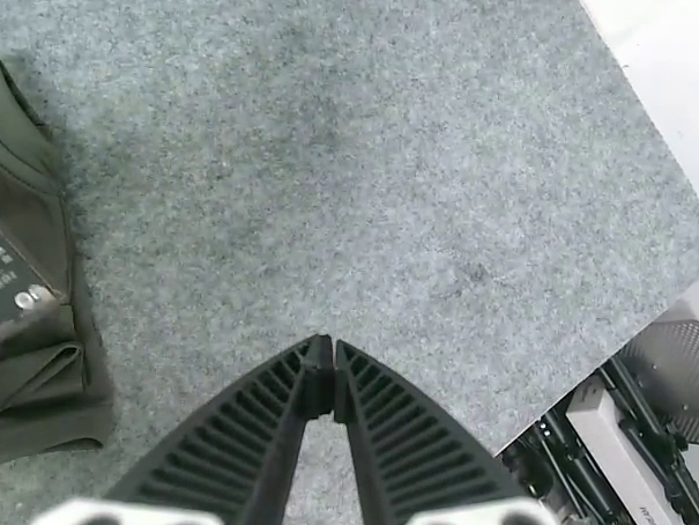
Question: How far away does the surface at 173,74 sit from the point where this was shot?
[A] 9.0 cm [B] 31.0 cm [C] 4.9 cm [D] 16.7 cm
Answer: B

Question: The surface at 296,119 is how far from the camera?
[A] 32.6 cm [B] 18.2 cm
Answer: A

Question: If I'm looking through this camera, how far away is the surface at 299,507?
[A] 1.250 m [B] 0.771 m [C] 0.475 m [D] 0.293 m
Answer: D

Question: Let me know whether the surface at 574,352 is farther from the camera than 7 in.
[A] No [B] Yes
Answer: B

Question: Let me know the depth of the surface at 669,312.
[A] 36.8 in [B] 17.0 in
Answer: A

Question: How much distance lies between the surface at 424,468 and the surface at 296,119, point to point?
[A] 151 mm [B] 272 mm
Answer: B

